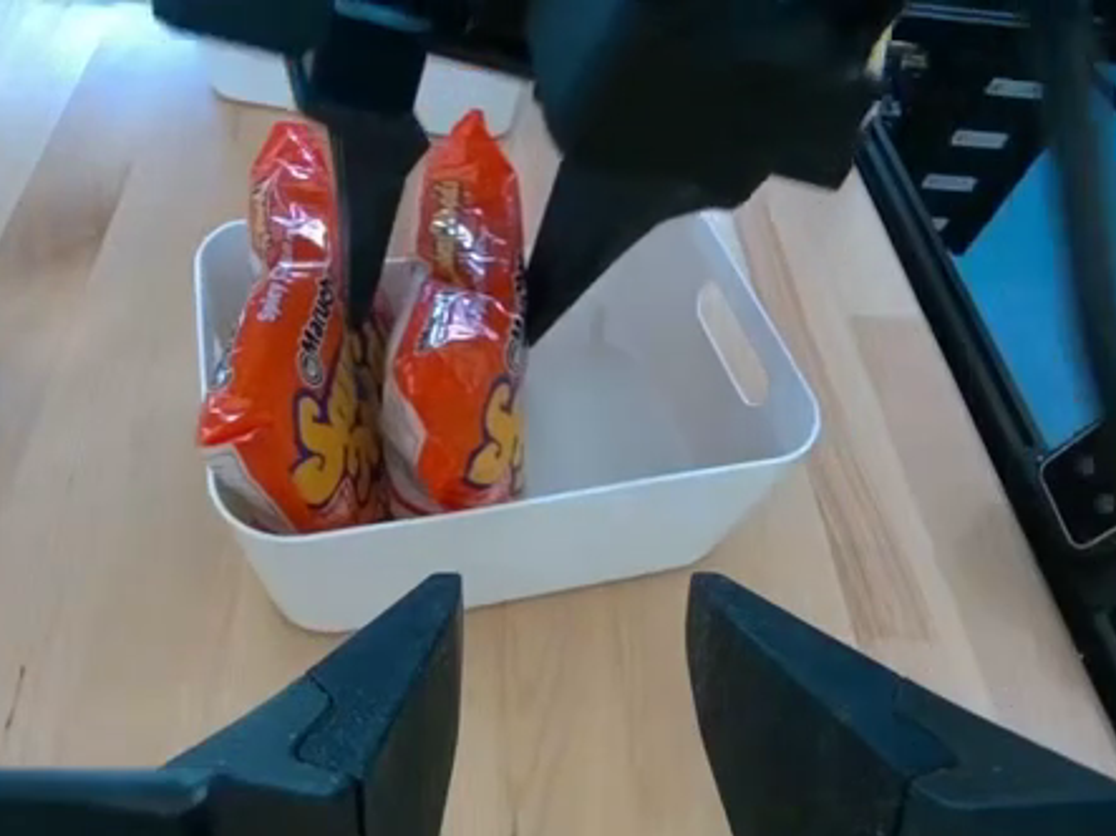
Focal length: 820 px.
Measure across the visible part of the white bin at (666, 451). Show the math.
Actual size: about 20.5 cm
Edge pixels: (286, 613), (778, 337)
Size in pixels = sqrt((778 - 286)^2 + (613 - 337)^2) = 564 px
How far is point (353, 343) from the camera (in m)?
0.256
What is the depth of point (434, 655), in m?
0.081
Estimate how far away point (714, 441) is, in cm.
35.1
